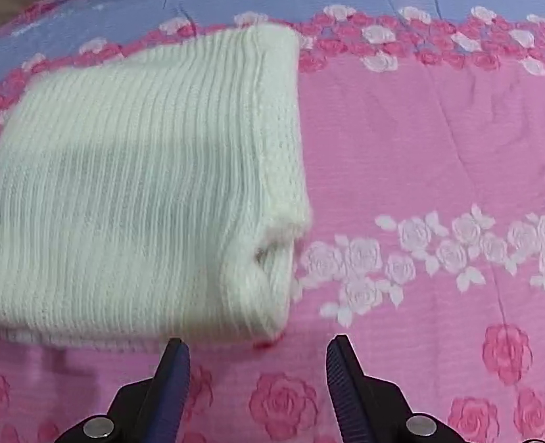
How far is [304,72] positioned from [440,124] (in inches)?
5.22

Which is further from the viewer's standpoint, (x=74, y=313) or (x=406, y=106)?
(x=406, y=106)

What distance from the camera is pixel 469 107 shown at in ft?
1.07

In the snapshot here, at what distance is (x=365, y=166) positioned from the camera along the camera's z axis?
0.29 meters

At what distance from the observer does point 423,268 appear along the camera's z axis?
24.4cm

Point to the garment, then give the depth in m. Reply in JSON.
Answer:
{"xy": [136, 202], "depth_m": 0.217}

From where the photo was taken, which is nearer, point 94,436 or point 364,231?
point 94,436

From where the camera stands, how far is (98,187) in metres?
0.22

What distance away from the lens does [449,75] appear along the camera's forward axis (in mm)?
354

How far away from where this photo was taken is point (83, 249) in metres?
0.21

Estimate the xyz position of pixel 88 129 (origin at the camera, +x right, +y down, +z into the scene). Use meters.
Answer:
(-0.119, -0.062, 0.243)

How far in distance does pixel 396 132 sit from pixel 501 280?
0.468 feet

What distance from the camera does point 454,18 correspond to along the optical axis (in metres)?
0.42

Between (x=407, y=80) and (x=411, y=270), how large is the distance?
19.8 cm

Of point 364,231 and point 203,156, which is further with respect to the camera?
point 364,231

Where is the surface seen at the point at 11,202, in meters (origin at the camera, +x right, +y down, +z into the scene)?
(-0.163, -0.014, 0.218)

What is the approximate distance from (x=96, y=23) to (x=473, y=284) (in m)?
0.53

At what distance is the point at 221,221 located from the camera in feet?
0.63
